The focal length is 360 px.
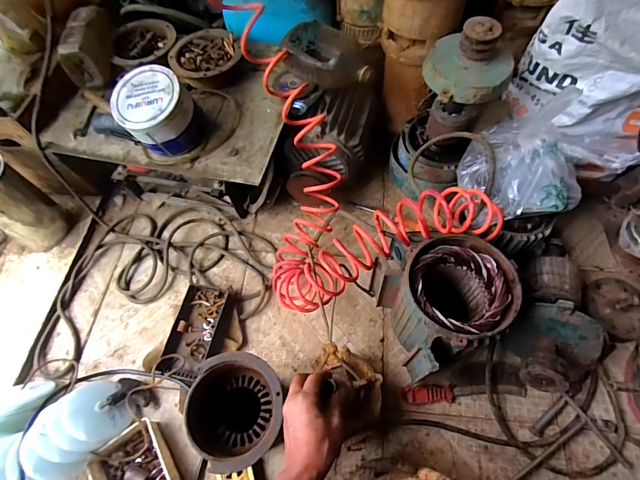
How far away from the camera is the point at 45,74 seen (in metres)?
0.691

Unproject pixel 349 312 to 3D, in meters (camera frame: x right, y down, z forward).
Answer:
(0.062, 0.149, 0.738)

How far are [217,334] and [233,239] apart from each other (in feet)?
0.737

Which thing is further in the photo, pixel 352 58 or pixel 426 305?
pixel 352 58

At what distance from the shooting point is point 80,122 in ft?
2.402

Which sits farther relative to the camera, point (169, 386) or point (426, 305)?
point (169, 386)

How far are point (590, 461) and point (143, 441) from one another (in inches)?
29.98

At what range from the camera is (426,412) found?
25.37 inches

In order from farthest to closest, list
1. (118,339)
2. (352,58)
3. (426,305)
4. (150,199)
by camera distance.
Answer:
(150,199)
(118,339)
(352,58)
(426,305)

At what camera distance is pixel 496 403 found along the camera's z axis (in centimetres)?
63.7

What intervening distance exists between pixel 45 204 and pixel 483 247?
0.948 m

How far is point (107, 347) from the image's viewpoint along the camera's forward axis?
73.1cm

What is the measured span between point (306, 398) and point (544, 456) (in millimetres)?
444

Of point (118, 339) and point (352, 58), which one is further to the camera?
point (118, 339)

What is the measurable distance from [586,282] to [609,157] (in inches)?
10.17

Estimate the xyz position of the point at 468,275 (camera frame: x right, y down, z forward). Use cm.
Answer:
(25.7, 6.1, 61.6)

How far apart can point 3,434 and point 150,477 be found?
0.256 m

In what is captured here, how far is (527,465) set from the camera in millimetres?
593

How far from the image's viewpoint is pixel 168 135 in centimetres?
61.3

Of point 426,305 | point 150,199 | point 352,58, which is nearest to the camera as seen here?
point 426,305

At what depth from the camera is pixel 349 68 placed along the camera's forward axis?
65.4 cm

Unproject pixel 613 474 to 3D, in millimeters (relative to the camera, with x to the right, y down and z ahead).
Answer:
(481, 384, 584)

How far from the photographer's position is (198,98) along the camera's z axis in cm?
73.4
